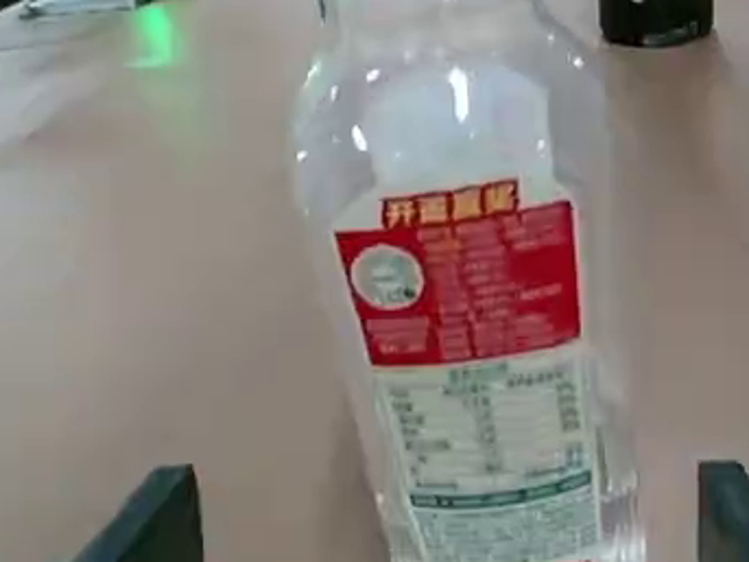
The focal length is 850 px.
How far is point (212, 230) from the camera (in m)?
0.423
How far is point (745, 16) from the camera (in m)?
0.667
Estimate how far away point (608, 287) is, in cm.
16.1
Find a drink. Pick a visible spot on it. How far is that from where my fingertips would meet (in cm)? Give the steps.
Where the fingertips would meet: at (456, 466), depth ≈ 15.6 cm
Drink: at (448, 112), depth ≈ 14.0 cm
Ahead = object depth - fingertip depth = 14.0 - 15.6 = -1.6 cm
Right of the fingertips ≈ 0.0 cm
Down from the fingertips ≈ -6.4 cm
Distance = √(ahead² + right² + down²) = √((-1.6)² + 0.0² + (-6.4)²) = 6.6 cm
